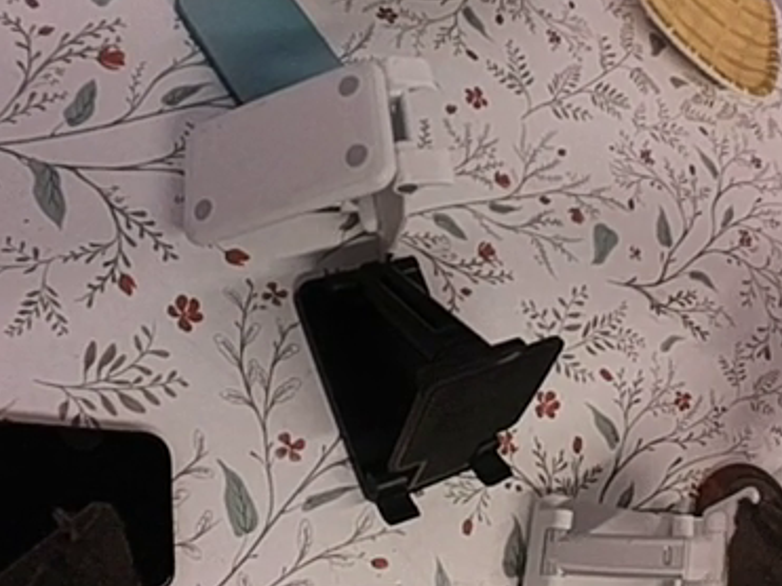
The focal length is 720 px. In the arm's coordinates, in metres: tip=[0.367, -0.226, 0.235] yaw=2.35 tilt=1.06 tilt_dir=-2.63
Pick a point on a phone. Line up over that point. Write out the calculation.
Phone: pixel (253, 32)
Where the gripper would land: (203, 564)
Gap right in the picture ≈ -0.012 m (measured parallel to the ground, though from here the point appears right of the landing spot)
Gap up in the picture ≈ 0.287 m
Picture right, in the arm's axes = (cos(yaw), sin(yaw)) = (cos(2.35), sin(2.35)) = (-0.703, 0.711)
Picture up, in the arm's axes = (-sin(yaw), cos(yaw)) = (-0.711, -0.703)
Move = gap right * picture right + gap up * picture up = -0.012 * (-0.703, 0.711) + 0.287 * (-0.711, -0.703) = (-0.196, -0.210) m
New position = tip + move = (0.367, -0.226) + (-0.196, -0.210) = (0.171, -0.436) m
Length of the move = sqrt((-0.196)^2 + (-0.210)^2) = 0.287 m
Already lined up (within 0.02 m)? 0.287 >= 0.02, so no
